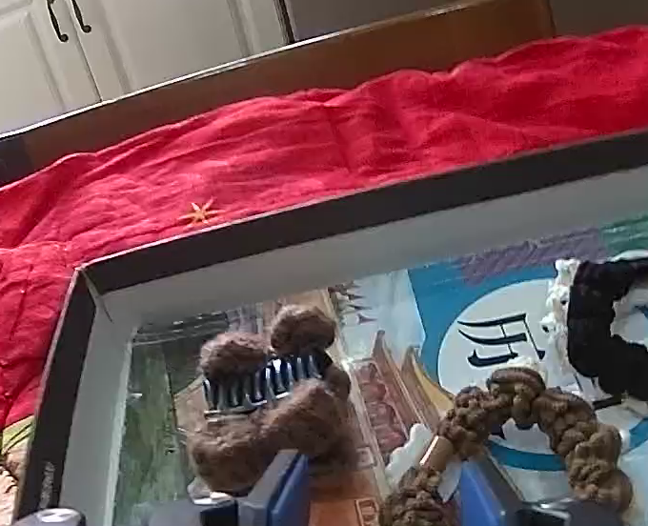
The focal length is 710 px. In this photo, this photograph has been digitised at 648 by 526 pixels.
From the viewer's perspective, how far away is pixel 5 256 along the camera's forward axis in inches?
13.28

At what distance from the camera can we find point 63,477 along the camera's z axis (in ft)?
0.637

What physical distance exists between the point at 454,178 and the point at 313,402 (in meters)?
0.106

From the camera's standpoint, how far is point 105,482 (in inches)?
8.24

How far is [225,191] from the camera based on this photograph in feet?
1.095

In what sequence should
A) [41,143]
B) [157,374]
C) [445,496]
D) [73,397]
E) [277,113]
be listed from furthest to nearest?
[41,143] > [277,113] > [157,374] > [73,397] > [445,496]

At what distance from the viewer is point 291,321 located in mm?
202

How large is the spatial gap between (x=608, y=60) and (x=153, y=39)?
4.296 ft

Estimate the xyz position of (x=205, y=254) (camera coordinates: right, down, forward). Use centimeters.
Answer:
(-4.3, -0.3, 25.4)

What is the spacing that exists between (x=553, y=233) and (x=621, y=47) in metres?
0.193

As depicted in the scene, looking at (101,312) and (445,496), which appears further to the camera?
(101,312)

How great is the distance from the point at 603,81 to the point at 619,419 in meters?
0.226

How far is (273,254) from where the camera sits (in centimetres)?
25.5

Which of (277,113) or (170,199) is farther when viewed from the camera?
(277,113)

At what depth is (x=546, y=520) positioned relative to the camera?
95 millimetres

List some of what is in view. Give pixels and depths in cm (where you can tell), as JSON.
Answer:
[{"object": "shallow black tray", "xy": [456, 193], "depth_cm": 25.0}, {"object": "brown braided scrunchie", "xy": [496, 455]}]

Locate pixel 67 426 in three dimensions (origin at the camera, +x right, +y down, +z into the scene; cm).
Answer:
(-8.2, 5.0, 20.9)

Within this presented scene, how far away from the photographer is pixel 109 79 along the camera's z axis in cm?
153.6
